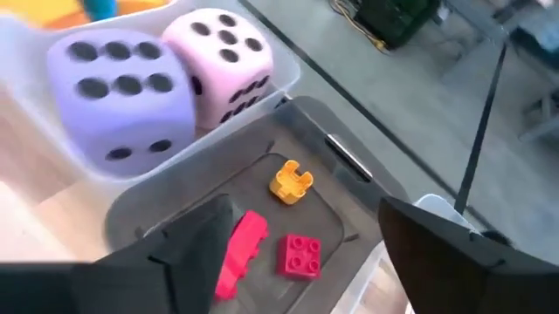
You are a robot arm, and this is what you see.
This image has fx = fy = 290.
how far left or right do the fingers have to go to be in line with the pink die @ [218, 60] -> 5.9 cm left
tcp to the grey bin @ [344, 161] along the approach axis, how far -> 15.5 cm
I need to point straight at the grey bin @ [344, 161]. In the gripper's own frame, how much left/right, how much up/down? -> 5.1 cm right, 4.2 cm down
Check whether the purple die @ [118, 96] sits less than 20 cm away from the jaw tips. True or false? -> True
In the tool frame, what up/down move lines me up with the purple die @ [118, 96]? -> 3.1 cm up
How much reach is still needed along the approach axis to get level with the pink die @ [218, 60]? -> 14.0 cm
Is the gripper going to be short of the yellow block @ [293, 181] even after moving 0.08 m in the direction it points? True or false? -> True
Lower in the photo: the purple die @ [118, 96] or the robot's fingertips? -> The robot's fingertips
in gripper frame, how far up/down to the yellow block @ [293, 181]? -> 6.0 cm down
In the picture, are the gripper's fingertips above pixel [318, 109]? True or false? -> False
